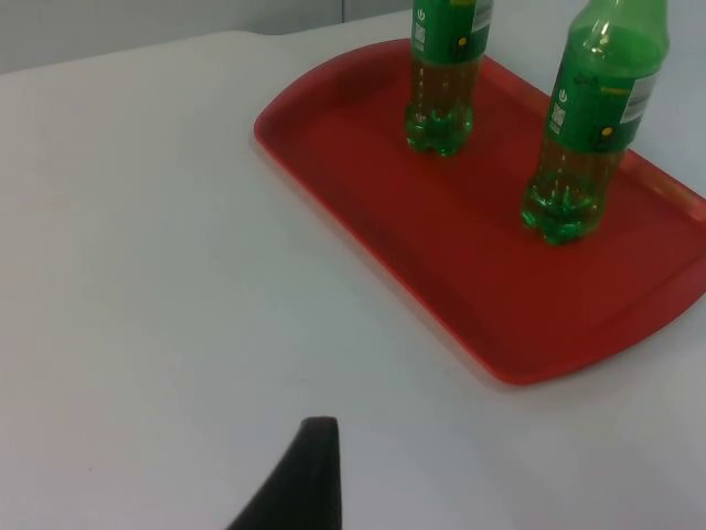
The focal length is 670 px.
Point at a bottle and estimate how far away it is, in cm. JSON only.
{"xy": [616, 50], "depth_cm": 41.8}
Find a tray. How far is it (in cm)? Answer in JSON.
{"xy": [535, 309], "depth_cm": 49.6}
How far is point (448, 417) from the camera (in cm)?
43.8
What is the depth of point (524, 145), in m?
0.620
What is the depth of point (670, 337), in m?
0.484
